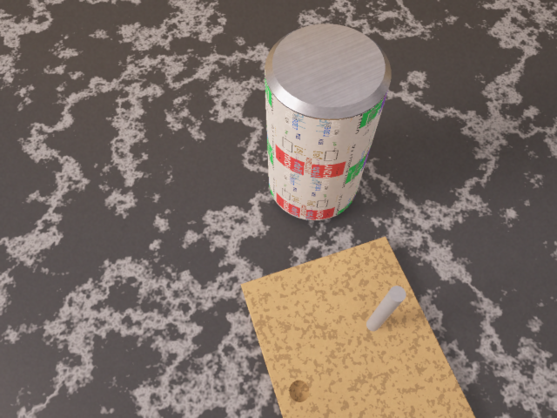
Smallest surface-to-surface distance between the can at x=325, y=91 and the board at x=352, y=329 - 1.1 in
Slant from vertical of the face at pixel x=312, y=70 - 90 deg
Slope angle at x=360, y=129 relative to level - 90 deg
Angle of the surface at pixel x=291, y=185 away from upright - 0 deg
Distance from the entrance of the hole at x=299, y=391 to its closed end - 0.2 in
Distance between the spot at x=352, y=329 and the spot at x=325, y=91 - 5.8 in
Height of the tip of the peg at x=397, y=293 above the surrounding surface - 2.6 in
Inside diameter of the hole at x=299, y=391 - 0.5 in
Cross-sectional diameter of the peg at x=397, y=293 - 0.3 in
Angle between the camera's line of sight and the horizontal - 63 deg
